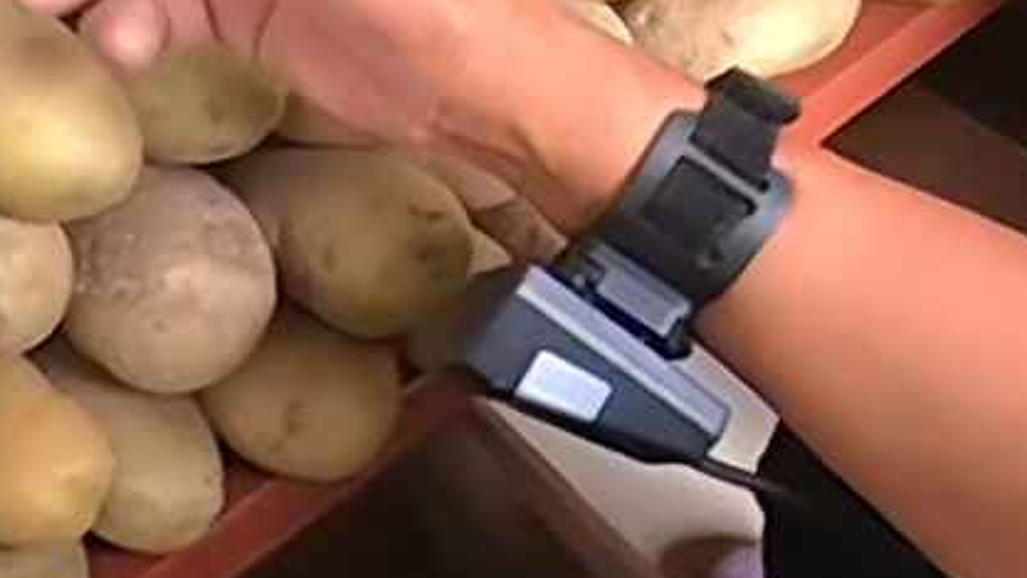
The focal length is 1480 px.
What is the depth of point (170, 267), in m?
0.421
